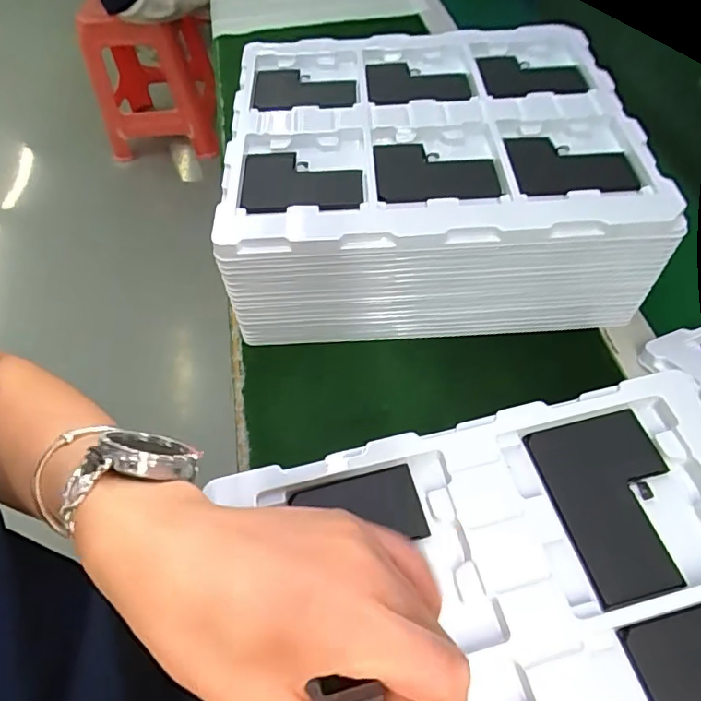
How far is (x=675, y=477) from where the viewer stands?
0.912 feet

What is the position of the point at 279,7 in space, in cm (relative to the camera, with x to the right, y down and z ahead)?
(-10.9, -52.4, 81.7)

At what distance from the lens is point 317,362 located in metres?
0.442

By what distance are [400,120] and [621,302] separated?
232 mm

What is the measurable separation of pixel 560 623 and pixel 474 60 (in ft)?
1.525

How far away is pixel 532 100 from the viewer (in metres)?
0.442

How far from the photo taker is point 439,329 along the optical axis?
17.07 inches

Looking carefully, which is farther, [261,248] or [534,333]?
[534,333]

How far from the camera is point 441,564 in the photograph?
0.847 ft

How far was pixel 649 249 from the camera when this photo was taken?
36.7cm

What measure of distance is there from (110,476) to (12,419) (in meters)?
0.112

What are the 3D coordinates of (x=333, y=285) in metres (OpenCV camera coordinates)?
(-0.012, -0.047, 0.384)

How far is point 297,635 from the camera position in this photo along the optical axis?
0.169m

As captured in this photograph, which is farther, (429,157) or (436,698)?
(429,157)

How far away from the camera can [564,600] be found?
0.238 m

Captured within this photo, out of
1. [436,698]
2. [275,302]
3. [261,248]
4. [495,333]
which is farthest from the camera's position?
[495,333]

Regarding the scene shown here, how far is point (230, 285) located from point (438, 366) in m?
0.183

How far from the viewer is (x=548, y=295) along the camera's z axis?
40.2cm

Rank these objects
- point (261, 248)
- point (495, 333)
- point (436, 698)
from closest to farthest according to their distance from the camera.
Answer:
1. point (436, 698)
2. point (261, 248)
3. point (495, 333)

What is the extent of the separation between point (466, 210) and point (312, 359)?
0.169 m

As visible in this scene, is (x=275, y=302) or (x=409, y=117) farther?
(x=409, y=117)

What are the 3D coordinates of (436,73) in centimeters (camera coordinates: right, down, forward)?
(8.1, -25.9, 49.6)
